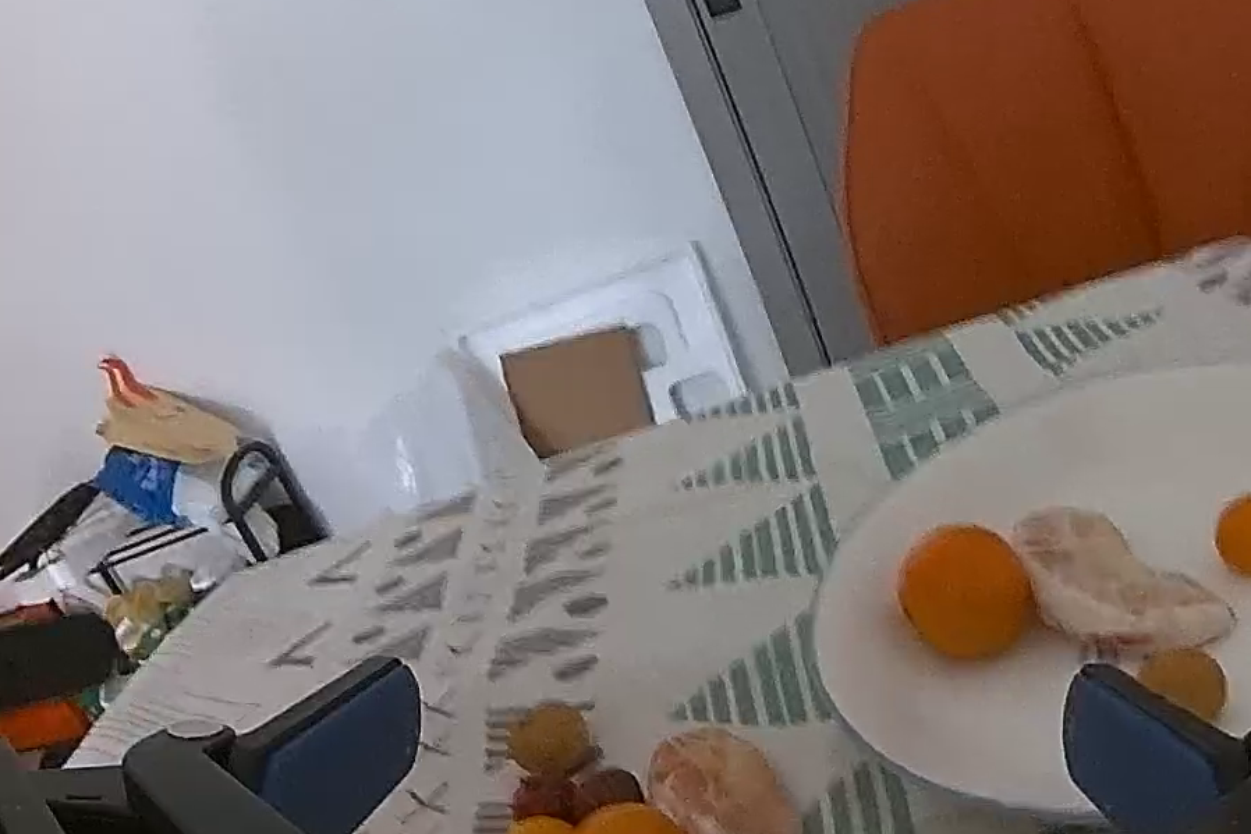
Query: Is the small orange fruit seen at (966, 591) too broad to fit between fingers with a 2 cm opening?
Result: Yes.
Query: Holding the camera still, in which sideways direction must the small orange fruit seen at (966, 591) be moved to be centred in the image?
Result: Left.
